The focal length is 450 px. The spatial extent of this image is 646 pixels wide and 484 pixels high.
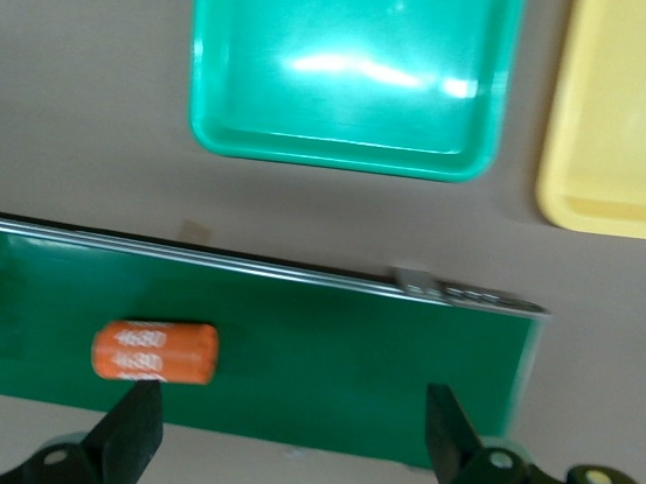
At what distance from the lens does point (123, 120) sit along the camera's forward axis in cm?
39.6

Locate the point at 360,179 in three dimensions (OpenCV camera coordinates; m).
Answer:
(0.033, -0.056, 0.396)

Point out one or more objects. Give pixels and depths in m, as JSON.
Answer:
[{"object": "yellow tray", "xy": [640, 100], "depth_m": 0.365}, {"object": "green tray", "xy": [359, 53], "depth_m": 0.369}]

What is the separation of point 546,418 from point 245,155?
0.380 metres

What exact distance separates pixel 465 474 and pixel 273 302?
10.52 inches

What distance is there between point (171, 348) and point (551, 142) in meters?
0.344

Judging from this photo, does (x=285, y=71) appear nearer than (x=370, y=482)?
Yes

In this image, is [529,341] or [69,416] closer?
[529,341]

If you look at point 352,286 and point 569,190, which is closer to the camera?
point 352,286

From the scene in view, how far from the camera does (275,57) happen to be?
37.4cm

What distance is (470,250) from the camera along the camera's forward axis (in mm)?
406

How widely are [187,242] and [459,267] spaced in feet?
0.825

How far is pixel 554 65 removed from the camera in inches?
14.19

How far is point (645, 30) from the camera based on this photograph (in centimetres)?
35.1

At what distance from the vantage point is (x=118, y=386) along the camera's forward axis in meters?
0.385

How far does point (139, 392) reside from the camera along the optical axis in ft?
0.455

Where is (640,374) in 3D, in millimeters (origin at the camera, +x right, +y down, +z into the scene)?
(301, 126, 424)

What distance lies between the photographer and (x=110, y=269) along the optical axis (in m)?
0.360
